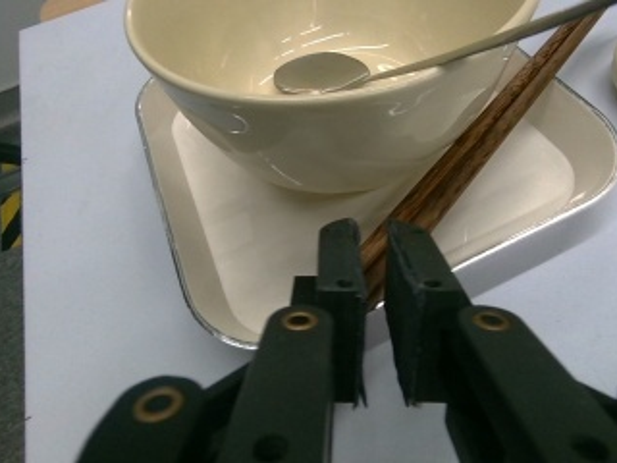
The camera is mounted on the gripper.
What distance separates the bowl near (332,124) from the camera? (Unit: metres)
=> 0.096
What is the distance between the camera and the chopsticks near (477,145)? (Unit: metres)
=> 0.140
Tell me the distance between the chopsticks near (477,145) and the bowl near (332,124). (Unit: metres)
=> 0.068
For this photo, is the spot at pixel (321,47) or the spot at pixel (554,346) closer to the camera?
=> spot at pixel (554,346)
Any idea how far the spot at pixel (344,323) is from the spot at pixel (166,348)? (Unit: metres)
=> 0.084
Looking at this photo, is the spot at pixel (128,49) farther from the camera than the spot at pixel (324,338)?
=> Yep.
Depth estimate for the spot at pixel (166,348), please. (Unit: metres)
=> 0.139
dist the spot at pixel (554,346) to the spot at pixel (257,230)? (Unit: metres)
=> 0.103
